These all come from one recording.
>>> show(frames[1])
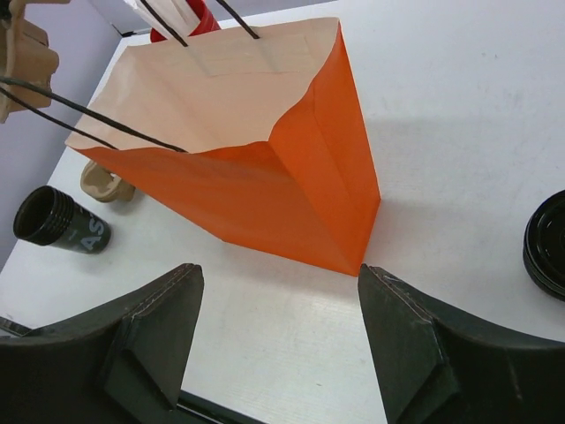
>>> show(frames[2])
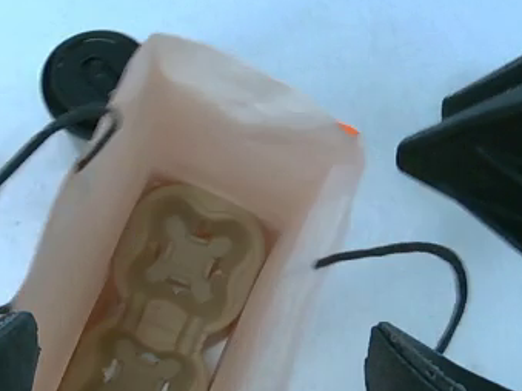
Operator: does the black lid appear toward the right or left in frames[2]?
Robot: left
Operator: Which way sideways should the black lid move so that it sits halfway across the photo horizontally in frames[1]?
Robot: left
